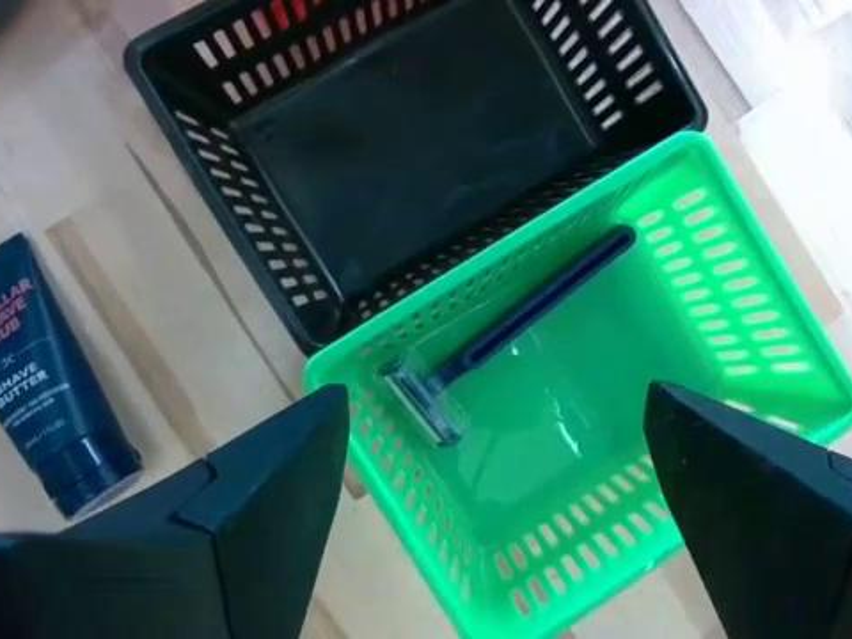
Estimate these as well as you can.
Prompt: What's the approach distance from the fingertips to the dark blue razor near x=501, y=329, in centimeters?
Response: Around 11.7 centimeters to go.

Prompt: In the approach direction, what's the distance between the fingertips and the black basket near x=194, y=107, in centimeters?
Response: About 11.7 centimeters along the axis.

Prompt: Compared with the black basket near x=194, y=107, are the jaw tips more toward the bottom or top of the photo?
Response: The jaw tips are closer to the bottom edge than the black basket near x=194, y=107.

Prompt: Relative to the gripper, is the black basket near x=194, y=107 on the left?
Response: Yes

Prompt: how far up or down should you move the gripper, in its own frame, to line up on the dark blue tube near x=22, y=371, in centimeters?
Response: The up/down move of the end effector in its own frame that lines it up with the dark blue tube near x=22, y=371 is 3.4 centimeters down.

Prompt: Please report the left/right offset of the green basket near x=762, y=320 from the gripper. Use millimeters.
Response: I'd say 101 millimeters to the right.

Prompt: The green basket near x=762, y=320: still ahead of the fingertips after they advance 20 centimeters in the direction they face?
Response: No

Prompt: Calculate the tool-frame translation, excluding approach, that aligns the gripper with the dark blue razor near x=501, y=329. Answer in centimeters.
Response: Move 0.7 centimeters to the right and 2.7 centimeters down.

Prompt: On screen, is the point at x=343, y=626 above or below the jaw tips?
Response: In the picture, the point at x=343, y=626 is below the jaw tips.

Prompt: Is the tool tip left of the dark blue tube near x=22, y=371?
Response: No

